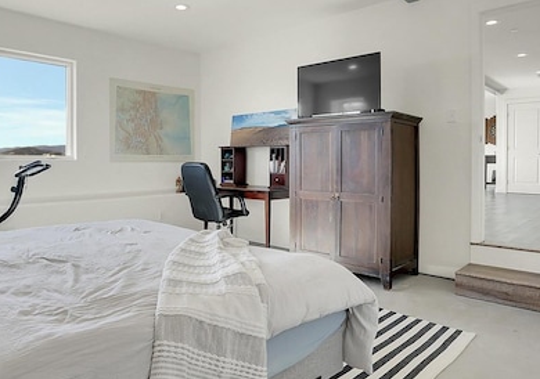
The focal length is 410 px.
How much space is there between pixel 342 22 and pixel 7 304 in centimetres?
409

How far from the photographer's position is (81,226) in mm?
2590

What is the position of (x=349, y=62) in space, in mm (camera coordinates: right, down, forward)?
(751, -1211, 3913)

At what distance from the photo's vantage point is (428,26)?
12.5 ft

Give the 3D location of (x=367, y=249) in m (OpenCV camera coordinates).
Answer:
(0.84, 0.52, 3.59)

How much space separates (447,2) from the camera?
12.1 ft

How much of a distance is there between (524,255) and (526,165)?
21.5 feet

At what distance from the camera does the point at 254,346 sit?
4.20ft

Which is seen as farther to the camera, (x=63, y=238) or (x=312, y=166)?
(x=312, y=166)

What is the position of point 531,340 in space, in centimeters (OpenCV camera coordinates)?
(153, 89, 247)

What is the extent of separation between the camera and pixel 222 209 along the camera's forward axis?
409cm

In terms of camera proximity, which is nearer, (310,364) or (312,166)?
(310,364)

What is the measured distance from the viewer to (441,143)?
3800 mm

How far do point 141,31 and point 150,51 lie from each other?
0.50 metres

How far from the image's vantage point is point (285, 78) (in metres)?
4.87

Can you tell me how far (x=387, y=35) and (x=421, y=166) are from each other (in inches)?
52.9

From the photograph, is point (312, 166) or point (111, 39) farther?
point (111, 39)

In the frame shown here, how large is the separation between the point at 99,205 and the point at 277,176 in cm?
211

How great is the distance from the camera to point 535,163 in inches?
345

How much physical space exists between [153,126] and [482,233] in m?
3.99

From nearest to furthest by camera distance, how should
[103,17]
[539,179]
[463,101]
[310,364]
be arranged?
1. [310,364]
2. [463,101]
3. [103,17]
4. [539,179]

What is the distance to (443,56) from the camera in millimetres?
3730

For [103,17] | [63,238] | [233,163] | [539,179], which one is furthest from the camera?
[539,179]
